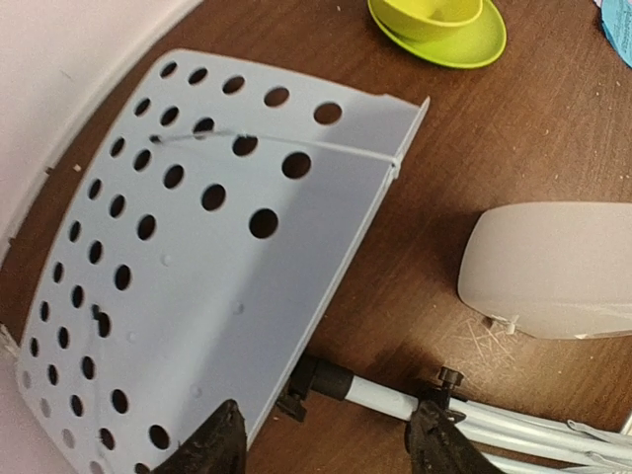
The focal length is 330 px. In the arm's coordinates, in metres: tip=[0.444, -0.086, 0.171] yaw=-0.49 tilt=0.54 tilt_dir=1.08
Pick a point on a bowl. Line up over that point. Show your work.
Bowl: at (422, 20)
Going straight down, the gripper lands at: (328, 337)
Offset right in the image ≈ 0.075 m
Offset up in the image ≈ 0.253 m
Image right, in the arm's axes = (cos(yaw), sin(yaw)) = (cos(-0.49), sin(-0.49)) = (0.882, -0.471)
Image up, in the arm's axes = (-sin(yaw), cos(yaw)) = (0.471, 0.882)
Move = offset right × image right + offset up × image up = 0.075 × (0.882, -0.471) + 0.253 × (0.471, 0.882) = (0.185, 0.188) m
Goal = tip + move = (0.444, -0.086) + (0.185, 0.188) = (0.629, 0.102) m
Length of the move = √(0.185² + 0.188²) = 0.264 m
Lined up before the move (within 0.02 m)? 0.264 ≥ 0.02, so no
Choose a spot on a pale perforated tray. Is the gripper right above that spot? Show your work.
Pale perforated tray: at (200, 256)
Going straight down, the gripper lands at: (328, 337)
Offset right in the image ≈ -0.085 m
Offset up in the image ≈ 0.059 m
Image right, in the arm's axes = (cos(yaw), sin(yaw)) = (cos(-0.49), sin(-0.49)) = (0.882, -0.471)
Image up, in the arm's axes = (-sin(yaw), cos(yaw)) = (0.471, 0.882)
Move = offset right × image right + offset up × image up = -0.085 × (0.882, -0.471) + 0.059 × (0.471, 0.882) = (-0.047, 0.092) m
Goal = tip + move = (0.444, -0.086) + (-0.047, 0.092) = (0.397, 0.006) m
Length of the move = √((-0.047)² + 0.092²) = 0.103 m
Lined up (within 0.02 m)? 0.103 ≥ 0.02, so no
